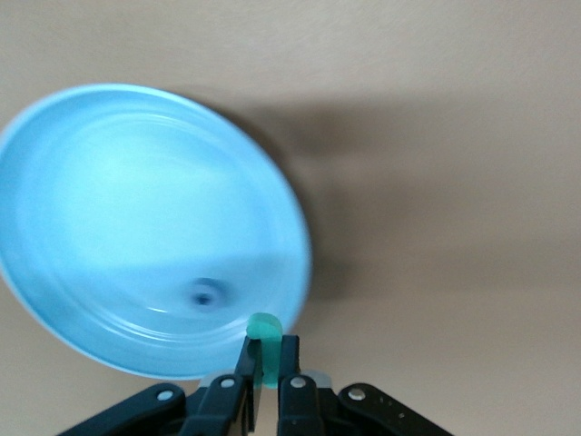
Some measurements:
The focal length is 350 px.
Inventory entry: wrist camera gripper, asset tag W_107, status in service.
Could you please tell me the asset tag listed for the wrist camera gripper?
The asset tag listed is W_107.
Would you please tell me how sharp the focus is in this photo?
Soft and somewhat blurry.
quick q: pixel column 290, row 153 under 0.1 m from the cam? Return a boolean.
False
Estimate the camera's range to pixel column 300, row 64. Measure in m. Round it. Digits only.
0.19
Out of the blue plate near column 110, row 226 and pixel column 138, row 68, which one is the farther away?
blue plate near column 110, row 226
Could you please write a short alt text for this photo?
A black gripper holds a small teal object near a round blue plate.
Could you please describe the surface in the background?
It is a plain, smooth beige surface with soft shadows on it.
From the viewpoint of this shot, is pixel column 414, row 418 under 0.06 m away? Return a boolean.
False
